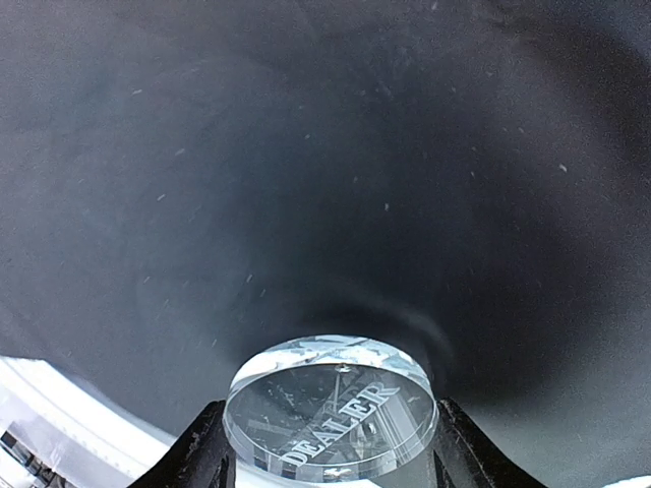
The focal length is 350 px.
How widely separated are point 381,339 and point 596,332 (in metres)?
0.068

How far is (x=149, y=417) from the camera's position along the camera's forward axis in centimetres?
14.9

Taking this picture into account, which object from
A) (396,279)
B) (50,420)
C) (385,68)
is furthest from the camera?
(50,420)

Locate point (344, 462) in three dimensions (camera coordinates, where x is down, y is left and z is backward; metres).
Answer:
(0.057, -0.004, -0.077)

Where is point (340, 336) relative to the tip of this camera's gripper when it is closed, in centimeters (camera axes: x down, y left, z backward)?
(-2.6, -0.2, -0.1)

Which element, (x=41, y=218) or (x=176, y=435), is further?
(x=176, y=435)

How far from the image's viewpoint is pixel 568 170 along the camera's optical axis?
6.3cm

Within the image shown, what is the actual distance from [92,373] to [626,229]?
0.223 meters

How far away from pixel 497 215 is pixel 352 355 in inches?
2.00

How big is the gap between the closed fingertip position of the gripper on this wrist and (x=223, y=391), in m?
0.049

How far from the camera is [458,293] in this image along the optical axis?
82 millimetres

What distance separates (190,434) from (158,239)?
0.054 m

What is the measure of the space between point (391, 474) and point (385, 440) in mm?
77

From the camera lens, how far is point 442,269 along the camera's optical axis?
0.261 feet

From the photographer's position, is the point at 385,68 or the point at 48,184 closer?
the point at 385,68

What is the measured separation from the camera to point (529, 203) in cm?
6.8

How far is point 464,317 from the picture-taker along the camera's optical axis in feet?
0.279

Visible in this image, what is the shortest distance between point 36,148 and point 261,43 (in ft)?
0.282

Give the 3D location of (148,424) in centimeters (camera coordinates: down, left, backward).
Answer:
(10.0, 9.8, -15.5)

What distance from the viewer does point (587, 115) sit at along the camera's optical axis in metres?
0.056

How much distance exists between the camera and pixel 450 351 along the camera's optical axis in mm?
91

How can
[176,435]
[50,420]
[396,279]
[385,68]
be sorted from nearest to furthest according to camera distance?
[385,68] < [396,279] < [176,435] < [50,420]

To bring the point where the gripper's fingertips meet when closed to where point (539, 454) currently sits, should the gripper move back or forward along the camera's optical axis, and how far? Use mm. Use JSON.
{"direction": "forward", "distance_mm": 22}

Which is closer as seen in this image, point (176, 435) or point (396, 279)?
point (396, 279)

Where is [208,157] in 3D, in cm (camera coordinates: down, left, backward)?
(-2.0, 2.8, -7.6)

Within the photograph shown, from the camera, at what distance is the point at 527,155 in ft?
0.208

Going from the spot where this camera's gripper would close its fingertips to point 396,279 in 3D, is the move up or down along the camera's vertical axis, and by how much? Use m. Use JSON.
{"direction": "up", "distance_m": 0.043}
